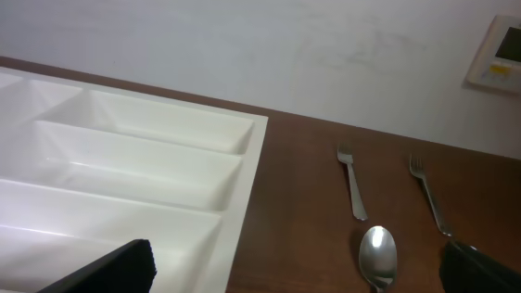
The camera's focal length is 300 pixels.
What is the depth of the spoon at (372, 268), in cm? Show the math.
True size ≈ 3.8 cm
Edge pixels: (359, 268), (396, 268)
Size in pixels = 396 - 359 = 37 px
Distance = focal length × true size / size in pixels = 300 × 3.8 / 37 = 30.8 cm
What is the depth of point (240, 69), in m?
0.585
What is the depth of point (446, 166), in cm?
55.9
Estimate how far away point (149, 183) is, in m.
0.357
